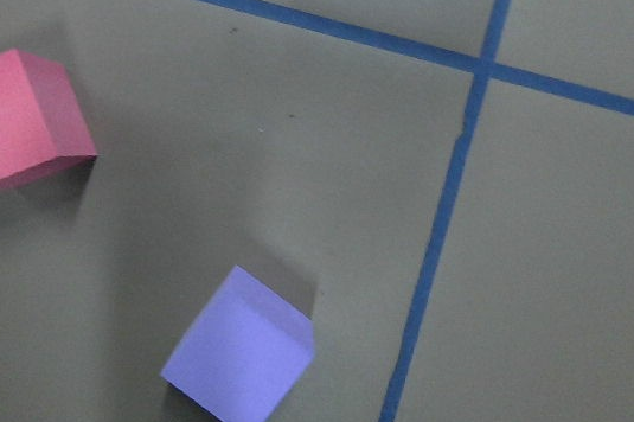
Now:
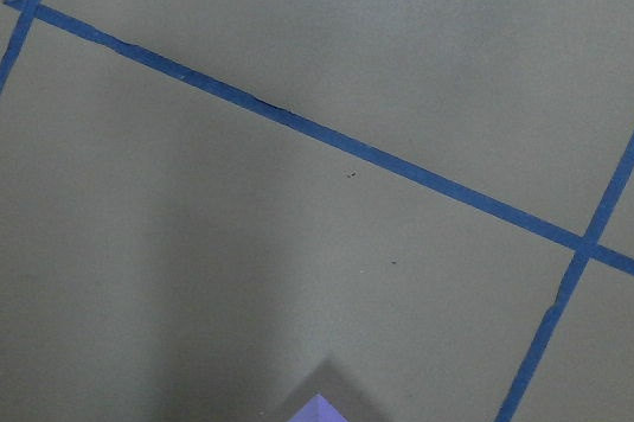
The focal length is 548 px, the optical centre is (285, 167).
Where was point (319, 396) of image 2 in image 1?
[237, 267]
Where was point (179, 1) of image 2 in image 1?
out of view
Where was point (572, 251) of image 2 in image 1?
[470, 74]
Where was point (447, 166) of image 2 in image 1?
[329, 7]
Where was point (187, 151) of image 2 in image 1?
[63, 33]
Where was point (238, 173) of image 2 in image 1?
[118, 48]
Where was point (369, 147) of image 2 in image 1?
[247, 0]
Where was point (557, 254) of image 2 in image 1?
[455, 79]
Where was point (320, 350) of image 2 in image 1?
[231, 219]
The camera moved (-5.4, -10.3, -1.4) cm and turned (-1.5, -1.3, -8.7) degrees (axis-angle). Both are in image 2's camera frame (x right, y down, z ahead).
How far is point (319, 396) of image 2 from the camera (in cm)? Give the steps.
Match in image 1: (237, 267)
Lens distortion: small
Corrected for the turn = (237, 267) rotated by (1.5, 1.3, 8.7) degrees = (236, 245)
Parallax in y = 245 - 396 = -151 px
Pixels from centre = 245 - 167 = 78 px
Depth = (focal length · move down - pixels from centre · move ahead) / parallax = (548 · (-10.3) - 78 · (-1.4)) / (-151) = (-5644.4 - (-109.2)) / (-151) = -5535.2 / (-151) = 36.7 cm
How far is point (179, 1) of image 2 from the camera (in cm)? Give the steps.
Match in image 1: out of view, so can't triangulate
Depth by eye ≈ 35.9 cm
